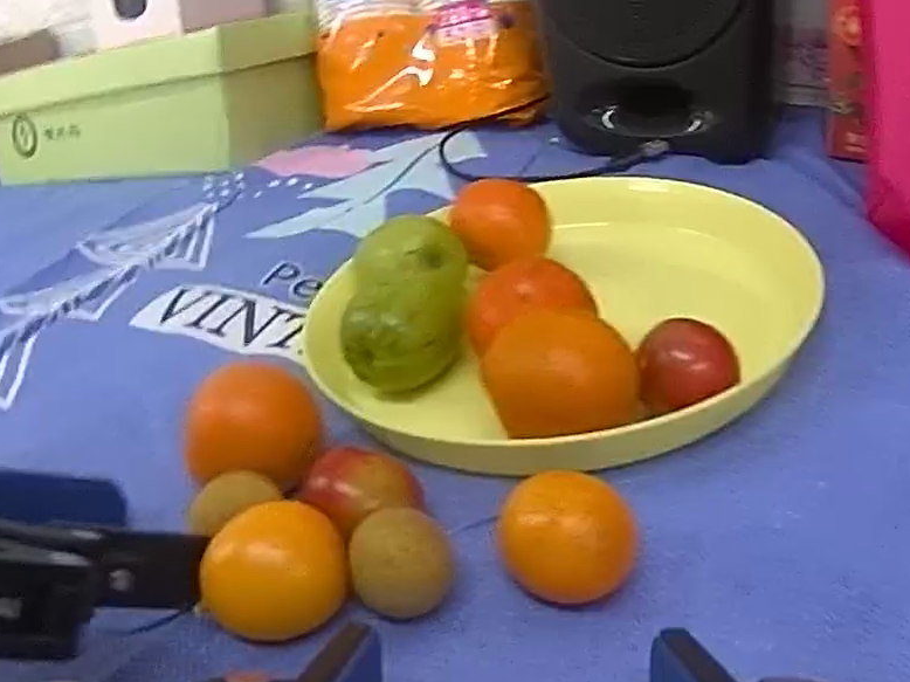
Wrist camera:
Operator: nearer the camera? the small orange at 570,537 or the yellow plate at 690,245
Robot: the small orange
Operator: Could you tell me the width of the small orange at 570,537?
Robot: about 33 millimeters
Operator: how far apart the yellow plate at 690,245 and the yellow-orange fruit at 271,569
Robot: about 230 millimeters
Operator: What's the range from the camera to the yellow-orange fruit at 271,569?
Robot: about 189 millimeters
